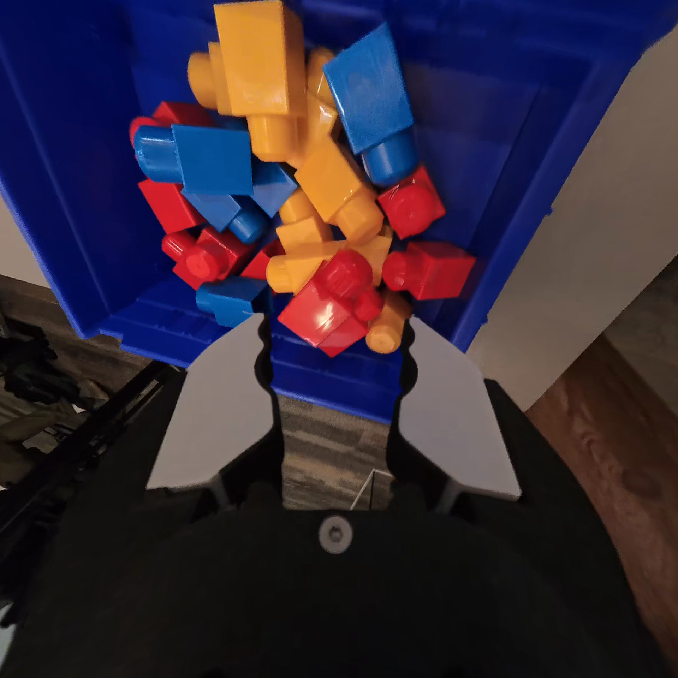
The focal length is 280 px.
pixel (170,447) z distance from camera: 6.7 cm
point-to-point distance the small yellow block located at (385,330)–pixel (175,237): 19.1 cm
the mega blocks located at (293,205) observed depth: 19.8 cm
depth at the small yellow block located at (385,330): 21.1 cm
the red block located at (322,311) camera distance: 16.6 cm
lens-to-blue bin located at (66,205) distance: 18.5 cm
pixel (392,457) depth value: 7.6 cm
